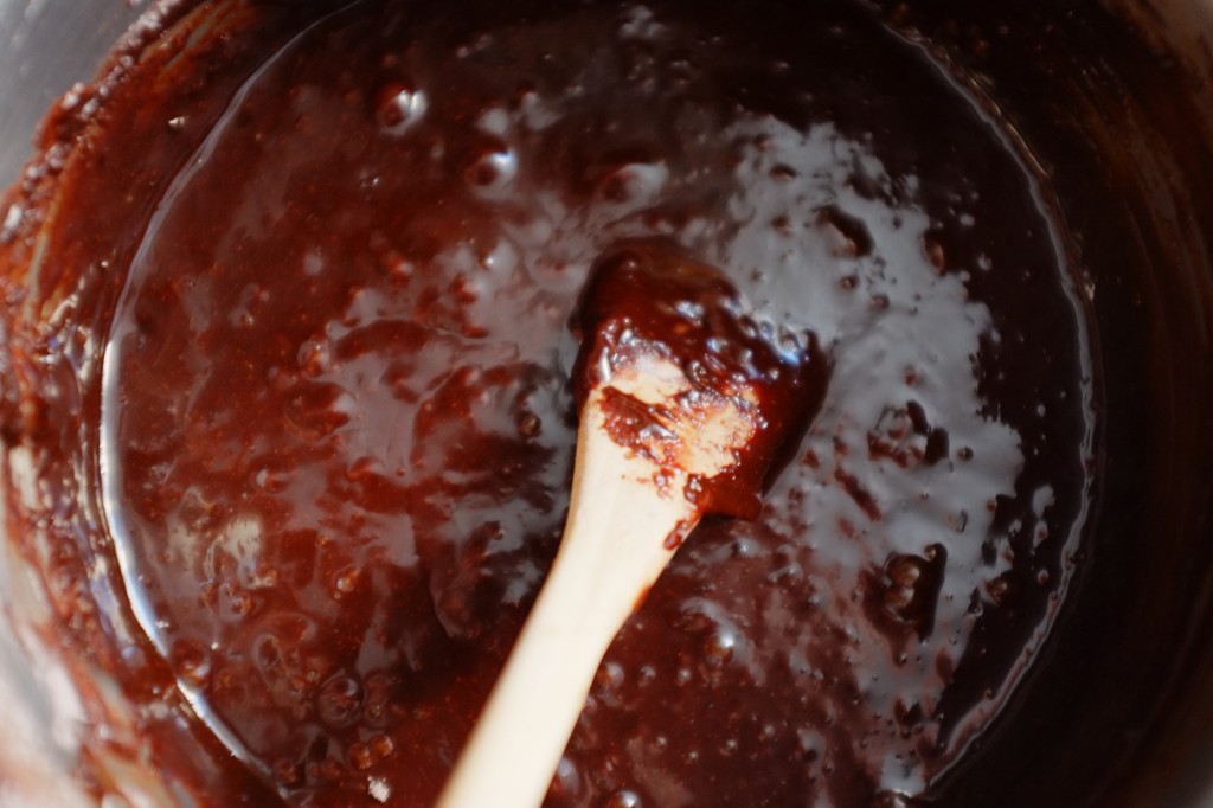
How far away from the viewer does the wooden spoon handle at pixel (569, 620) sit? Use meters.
It's 0.300 m away.
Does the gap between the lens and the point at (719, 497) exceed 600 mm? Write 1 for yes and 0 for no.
0
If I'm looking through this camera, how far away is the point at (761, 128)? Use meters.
0.343 m.
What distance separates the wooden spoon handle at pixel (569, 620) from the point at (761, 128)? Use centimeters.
Looks like 12.8 cm.
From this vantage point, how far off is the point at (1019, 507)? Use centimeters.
34.3 cm or so.
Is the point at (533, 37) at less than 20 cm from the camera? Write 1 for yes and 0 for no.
0
